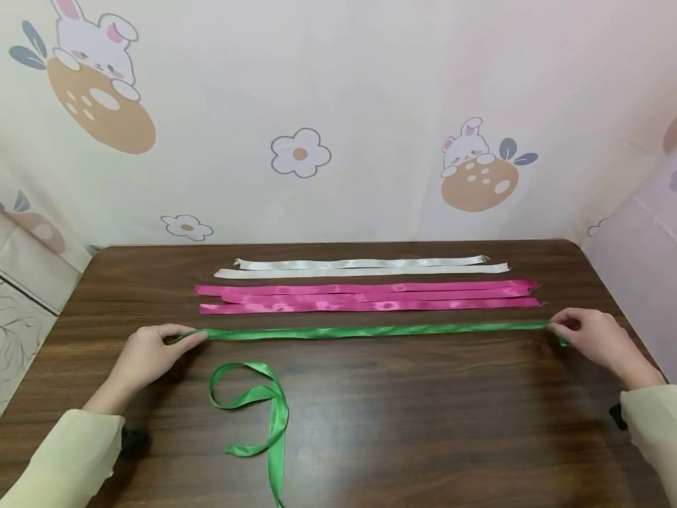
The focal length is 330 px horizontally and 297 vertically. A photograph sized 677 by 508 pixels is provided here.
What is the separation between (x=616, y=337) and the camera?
430mm

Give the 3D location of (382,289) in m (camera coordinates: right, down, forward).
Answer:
(0.081, 0.072, 0.599)

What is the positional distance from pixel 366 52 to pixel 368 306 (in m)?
0.448

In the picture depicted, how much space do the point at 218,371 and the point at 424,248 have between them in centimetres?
44.4

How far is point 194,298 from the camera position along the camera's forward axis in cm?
60.1

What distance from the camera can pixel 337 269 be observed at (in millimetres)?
627

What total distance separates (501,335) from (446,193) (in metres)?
0.294

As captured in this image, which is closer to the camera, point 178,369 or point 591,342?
point 591,342

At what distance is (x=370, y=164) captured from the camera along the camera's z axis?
56.6 centimetres

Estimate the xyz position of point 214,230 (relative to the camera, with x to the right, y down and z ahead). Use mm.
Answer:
(-235, -50, 645)

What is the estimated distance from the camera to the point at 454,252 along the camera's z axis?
67.1 centimetres

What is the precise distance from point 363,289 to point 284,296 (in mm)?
141

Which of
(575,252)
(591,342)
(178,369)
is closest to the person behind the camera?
(591,342)

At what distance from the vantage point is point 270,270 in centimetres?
62.9

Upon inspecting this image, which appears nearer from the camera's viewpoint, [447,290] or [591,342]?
[591,342]

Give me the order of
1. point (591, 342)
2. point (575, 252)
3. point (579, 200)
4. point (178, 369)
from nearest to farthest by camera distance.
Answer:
point (591, 342) < point (178, 369) < point (579, 200) < point (575, 252)

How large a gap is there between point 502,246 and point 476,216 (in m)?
0.128

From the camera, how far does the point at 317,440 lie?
458 mm

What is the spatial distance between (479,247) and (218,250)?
1.758 feet

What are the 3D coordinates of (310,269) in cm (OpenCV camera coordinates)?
(-5.3, 3.4, 62.9)

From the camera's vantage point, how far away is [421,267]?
63.1cm

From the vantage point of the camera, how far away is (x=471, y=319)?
0.568m

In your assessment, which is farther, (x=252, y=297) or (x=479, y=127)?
(x=252, y=297)
